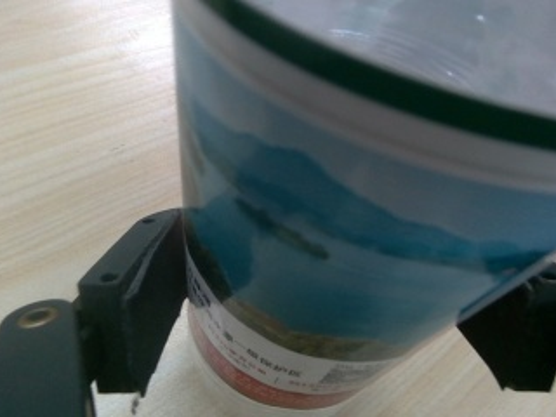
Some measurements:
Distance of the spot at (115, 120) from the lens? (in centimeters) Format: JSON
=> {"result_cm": 19.1}
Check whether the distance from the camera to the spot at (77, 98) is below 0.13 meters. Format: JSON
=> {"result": false}
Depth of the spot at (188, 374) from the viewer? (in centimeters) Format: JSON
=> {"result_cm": 13.4}
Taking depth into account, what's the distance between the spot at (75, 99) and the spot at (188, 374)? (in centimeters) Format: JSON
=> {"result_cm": 15.1}
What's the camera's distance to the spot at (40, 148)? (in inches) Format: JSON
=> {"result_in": 7.0}
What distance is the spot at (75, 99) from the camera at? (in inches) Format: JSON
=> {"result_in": 7.7}
